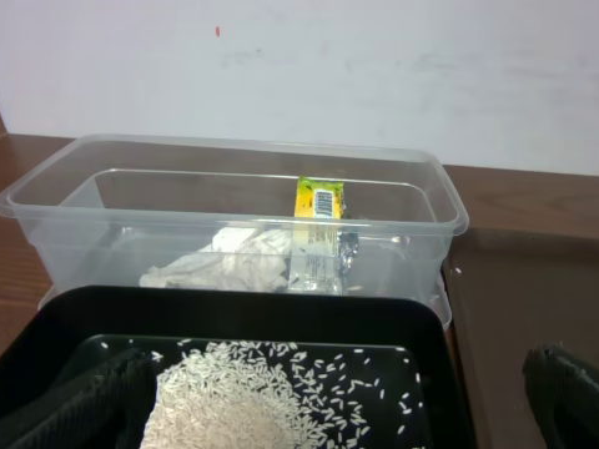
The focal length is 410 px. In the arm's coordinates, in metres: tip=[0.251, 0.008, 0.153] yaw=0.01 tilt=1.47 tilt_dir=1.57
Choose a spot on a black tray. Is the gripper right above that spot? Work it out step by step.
Black tray: at (114, 316)
Spot straight below the gripper: below the image
Gap right in the image: about -0.154 m
Gap up in the image: about 0.157 m
Image right, in the arm's axes = (cos(yaw), sin(yaw)) = (cos(0.01), sin(0.01)) = (1.000, 0.010)
Image up, in the arm's axes = (-sin(yaw), cos(yaw)) = (-0.010, 1.000)
Move = gap right * image right + gap up * image up = -0.154 * (1.000, 0.010) + 0.157 * (-0.010, 1.000) = (-0.156, 0.155) m
Target = tip + move = (0.251, 0.008) + (-0.156, 0.155) = (0.095, 0.163) m
Distance to move = sqrt((-0.156)^2 + 0.155^2) = 0.220 m
Lined up (within 0.02 m)? 0.220 >= 0.02, so no
